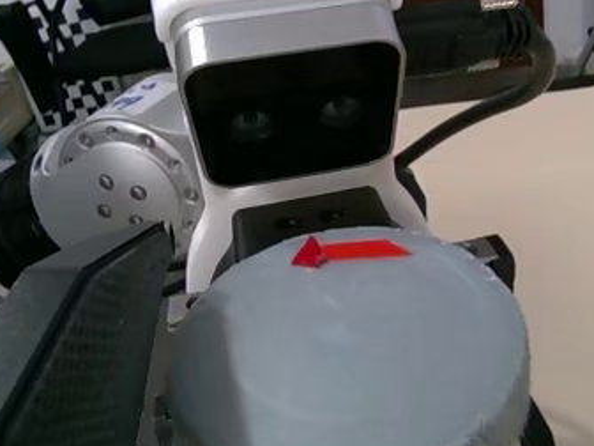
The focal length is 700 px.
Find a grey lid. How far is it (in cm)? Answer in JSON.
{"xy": [352, 395], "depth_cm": 7.6}
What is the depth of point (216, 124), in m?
0.134
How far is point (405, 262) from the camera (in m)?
0.095
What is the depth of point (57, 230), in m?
0.245
